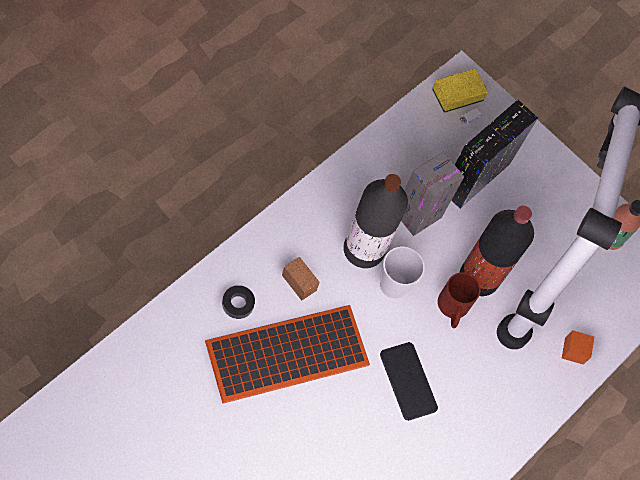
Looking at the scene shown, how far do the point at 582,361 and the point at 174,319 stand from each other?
828 millimetres

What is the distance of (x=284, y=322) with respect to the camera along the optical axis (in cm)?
227.8

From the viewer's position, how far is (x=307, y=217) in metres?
2.395

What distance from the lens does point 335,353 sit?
2.263 metres

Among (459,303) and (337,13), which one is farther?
(337,13)

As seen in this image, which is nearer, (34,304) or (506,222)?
(506,222)

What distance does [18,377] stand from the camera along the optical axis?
2811 millimetres

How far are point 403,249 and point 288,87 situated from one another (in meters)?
1.099

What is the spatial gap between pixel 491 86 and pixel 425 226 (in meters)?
0.405

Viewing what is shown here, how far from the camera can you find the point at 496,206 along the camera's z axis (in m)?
2.468

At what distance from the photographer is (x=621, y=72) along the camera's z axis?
11.266 feet

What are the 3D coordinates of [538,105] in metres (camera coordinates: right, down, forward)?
(0.637, -0.392, 3.345)

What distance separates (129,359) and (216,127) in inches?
43.21

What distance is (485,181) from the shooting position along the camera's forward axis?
243.3 centimetres

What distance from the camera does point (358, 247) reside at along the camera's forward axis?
229.0 cm

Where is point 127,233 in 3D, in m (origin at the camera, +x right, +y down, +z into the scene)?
(-0.504, -0.017, 3.005)
